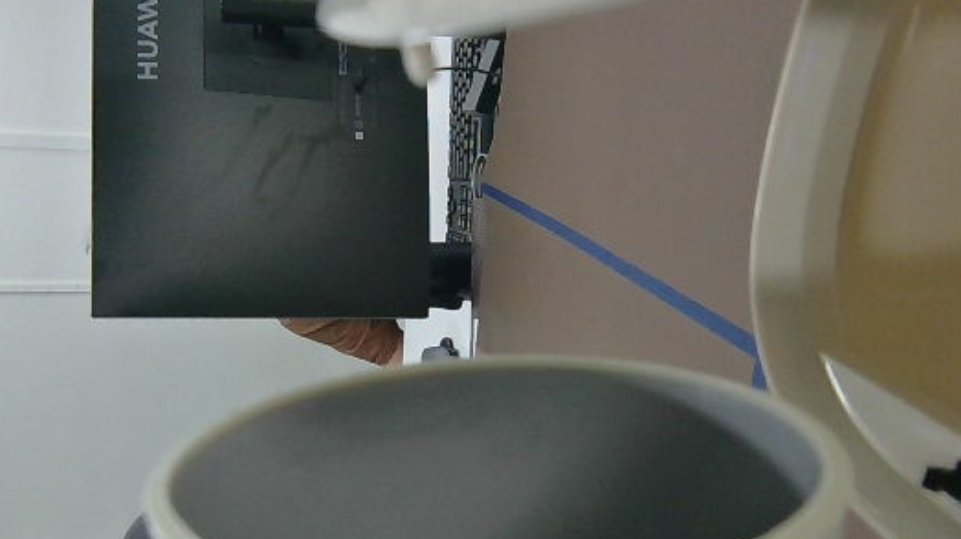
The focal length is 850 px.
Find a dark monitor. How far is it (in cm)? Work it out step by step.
Position in the image: (261, 171)
Opposite edges: (94, 102), (424, 102)
Size in pixels = 424 - 94 = 330 px
Real size ≈ 31.1 cm
Distance = focal length * real size / size in pixels = 850 * 31.1 / 330 = 80.1 cm
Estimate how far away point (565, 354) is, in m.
0.613
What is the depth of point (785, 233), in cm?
17.8
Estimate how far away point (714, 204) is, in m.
0.434
